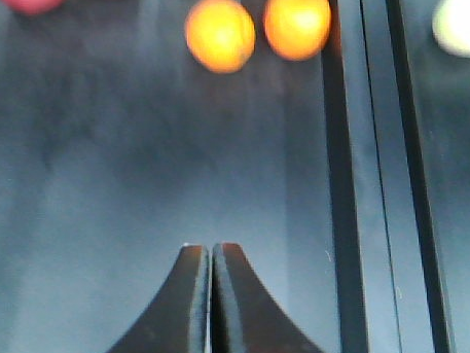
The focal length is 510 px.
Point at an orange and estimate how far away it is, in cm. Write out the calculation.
Pixel: (220, 29)
Opposite edges: (193, 6), (246, 60)
Apparent span = sqrt((246 - 193)^2 + (60 - 6)^2) = 76 px
Real span ≈ 8.1 cm
Distance from the camera = focal length * real span / apparent span = 510 * 8.1 / 76 = 54.4 cm
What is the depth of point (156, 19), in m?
0.615
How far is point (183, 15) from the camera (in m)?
0.619
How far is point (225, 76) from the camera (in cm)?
58.1
